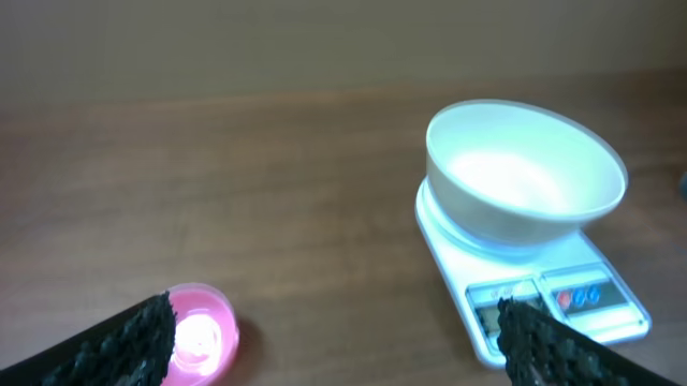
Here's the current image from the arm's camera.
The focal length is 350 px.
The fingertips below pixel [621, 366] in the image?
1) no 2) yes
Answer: 1)
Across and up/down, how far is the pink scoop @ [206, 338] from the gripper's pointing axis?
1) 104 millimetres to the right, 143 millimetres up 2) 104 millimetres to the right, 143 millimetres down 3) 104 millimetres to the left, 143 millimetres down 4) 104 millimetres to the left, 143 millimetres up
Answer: 3)
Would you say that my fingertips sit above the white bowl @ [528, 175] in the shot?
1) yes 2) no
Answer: 2)
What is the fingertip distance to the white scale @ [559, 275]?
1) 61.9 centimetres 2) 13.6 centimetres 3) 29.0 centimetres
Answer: 3)
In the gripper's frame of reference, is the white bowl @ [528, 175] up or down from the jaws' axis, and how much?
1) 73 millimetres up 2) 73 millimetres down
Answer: 2)
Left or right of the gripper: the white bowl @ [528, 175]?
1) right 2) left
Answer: 1)
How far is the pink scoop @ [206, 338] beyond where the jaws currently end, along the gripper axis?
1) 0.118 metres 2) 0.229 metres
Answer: 1)
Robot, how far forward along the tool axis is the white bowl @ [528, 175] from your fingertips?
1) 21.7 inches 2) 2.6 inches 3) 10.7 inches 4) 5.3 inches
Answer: 3)
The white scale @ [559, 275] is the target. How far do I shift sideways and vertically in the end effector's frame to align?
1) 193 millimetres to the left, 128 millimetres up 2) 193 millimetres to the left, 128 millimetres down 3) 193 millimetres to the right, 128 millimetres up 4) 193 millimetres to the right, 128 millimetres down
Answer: 4)
